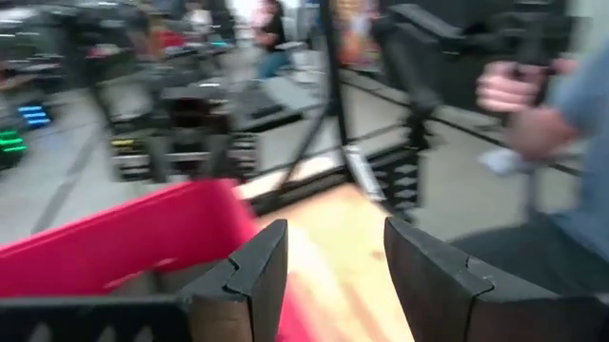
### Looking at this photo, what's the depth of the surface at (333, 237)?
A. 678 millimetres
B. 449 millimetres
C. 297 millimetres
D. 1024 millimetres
A

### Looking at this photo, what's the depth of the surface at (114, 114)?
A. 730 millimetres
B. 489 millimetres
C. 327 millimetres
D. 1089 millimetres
D

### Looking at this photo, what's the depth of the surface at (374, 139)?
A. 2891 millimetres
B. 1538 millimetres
A

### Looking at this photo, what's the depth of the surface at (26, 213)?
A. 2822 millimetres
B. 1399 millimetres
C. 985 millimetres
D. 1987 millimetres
A

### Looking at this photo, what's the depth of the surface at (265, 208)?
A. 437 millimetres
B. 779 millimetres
B

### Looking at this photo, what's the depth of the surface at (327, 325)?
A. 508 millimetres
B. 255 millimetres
A

